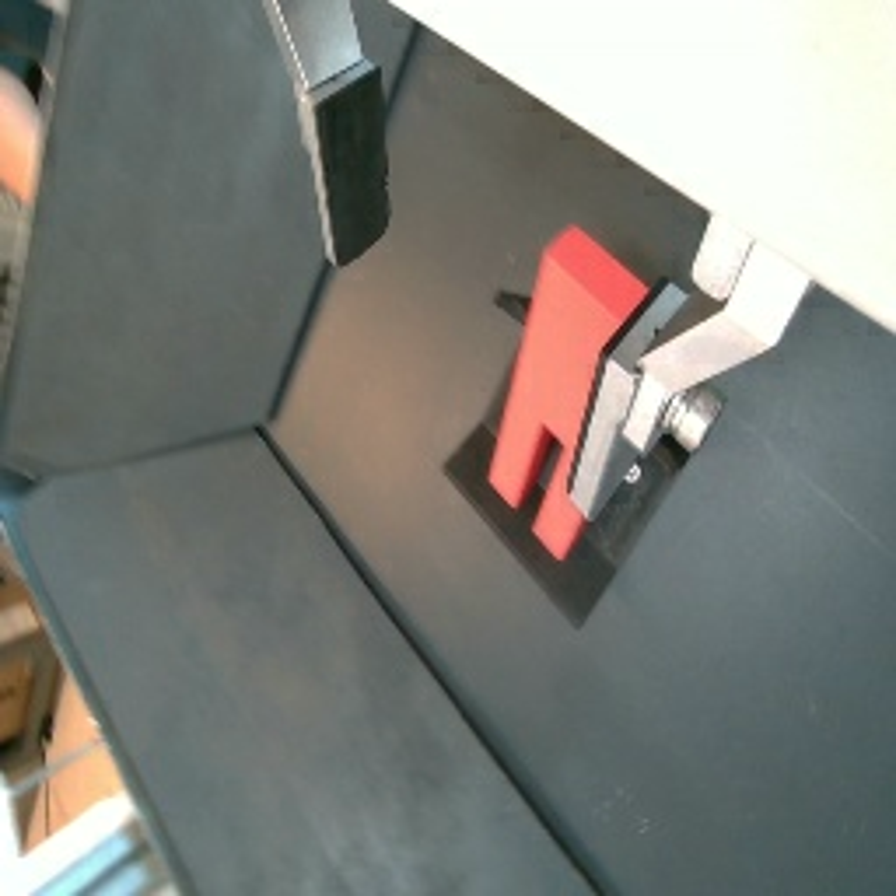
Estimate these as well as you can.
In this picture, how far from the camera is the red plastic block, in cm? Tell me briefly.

Depth: 24 cm.

